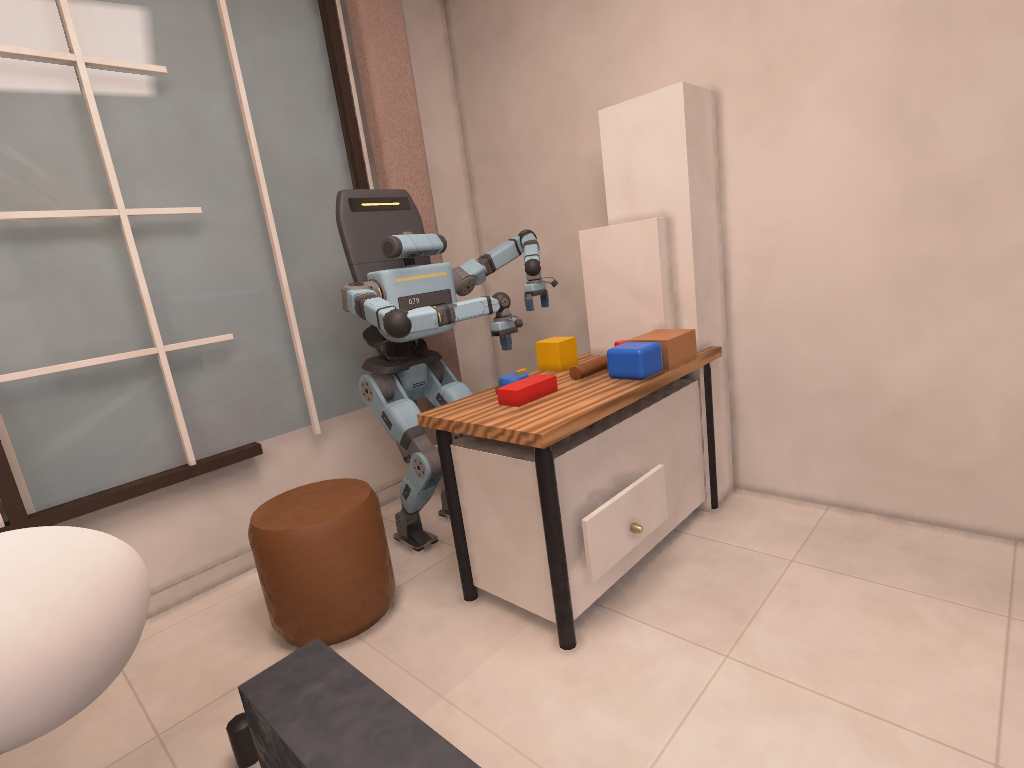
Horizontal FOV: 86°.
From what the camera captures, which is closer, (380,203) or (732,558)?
(732,558)

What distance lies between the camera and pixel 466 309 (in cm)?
195.9

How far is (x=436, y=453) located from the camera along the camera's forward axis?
7.662ft

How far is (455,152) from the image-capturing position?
3.368 metres

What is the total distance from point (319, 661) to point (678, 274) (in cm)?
195.1

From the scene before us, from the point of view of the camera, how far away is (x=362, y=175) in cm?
279.3

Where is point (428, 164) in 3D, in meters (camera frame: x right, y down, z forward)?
(-0.495, -1.302, 3.227)

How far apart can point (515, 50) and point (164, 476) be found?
273.7cm

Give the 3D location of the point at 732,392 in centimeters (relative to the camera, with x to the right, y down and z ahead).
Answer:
(106.4, 4.1, 262.7)

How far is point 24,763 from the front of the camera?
1626 mm

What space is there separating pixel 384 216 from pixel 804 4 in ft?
6.059

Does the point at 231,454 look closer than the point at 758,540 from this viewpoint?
No

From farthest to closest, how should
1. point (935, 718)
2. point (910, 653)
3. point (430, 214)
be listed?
point (430, 214), point (910, 653), point (935, 718)

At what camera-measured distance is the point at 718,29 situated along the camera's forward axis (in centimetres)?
227.3

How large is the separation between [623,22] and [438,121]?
1209 millimetres

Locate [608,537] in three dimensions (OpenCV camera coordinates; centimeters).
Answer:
(31.9, 50.7, 179.9)

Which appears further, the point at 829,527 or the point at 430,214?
the point at 430,214

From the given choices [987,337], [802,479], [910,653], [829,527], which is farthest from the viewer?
[802,479]

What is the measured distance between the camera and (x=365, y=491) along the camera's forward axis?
6.913 feet

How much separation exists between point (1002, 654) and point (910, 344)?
3.554ft

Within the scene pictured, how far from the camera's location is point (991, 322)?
75.53 inches

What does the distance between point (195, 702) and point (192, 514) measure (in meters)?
0.874

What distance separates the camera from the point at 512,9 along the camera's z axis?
2.925m
